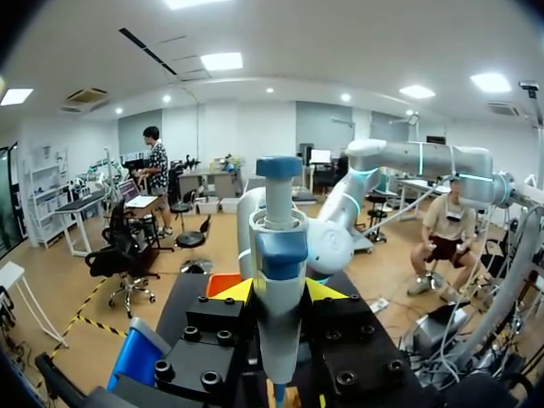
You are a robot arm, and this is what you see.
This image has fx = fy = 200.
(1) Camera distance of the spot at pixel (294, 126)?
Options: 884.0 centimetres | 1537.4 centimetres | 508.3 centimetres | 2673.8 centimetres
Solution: 508.3 centimetres
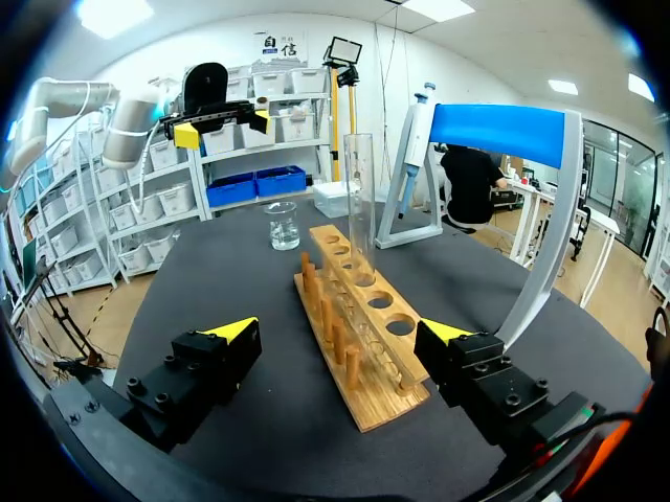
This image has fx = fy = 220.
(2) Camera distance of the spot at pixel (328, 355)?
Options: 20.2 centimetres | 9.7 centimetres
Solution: 20.2 centimetres
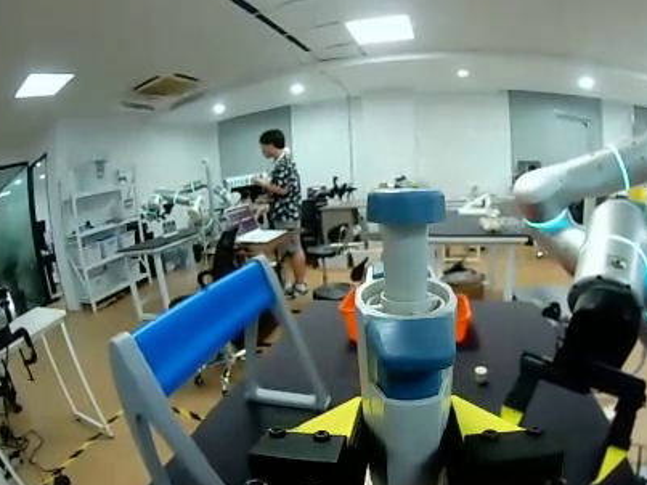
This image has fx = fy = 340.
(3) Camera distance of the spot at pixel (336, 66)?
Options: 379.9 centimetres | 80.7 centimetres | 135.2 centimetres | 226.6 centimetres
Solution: 379.9 centimetres
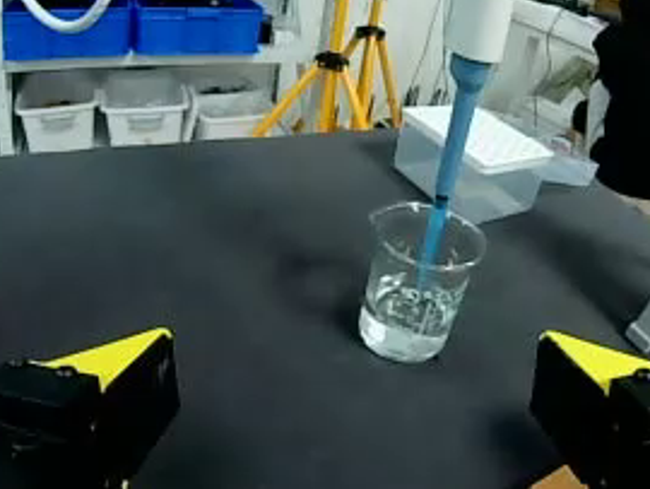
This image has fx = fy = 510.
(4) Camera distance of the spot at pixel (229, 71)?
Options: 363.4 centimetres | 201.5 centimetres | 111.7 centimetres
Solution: 201.5 centimetres
